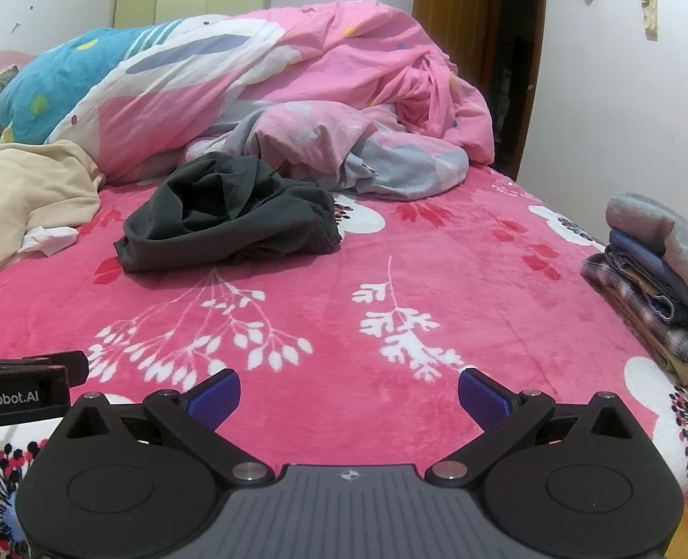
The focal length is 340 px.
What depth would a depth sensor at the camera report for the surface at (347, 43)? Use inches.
27.6 inches
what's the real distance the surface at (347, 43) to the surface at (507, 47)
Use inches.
80.8 inches
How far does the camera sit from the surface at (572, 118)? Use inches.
52.3 inches
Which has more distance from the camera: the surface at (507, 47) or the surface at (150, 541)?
The surface at (507, 47)
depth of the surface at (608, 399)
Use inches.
2.7 inches
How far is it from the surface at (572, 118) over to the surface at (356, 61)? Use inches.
52.6 inches
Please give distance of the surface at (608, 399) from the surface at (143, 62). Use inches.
30.2 inches
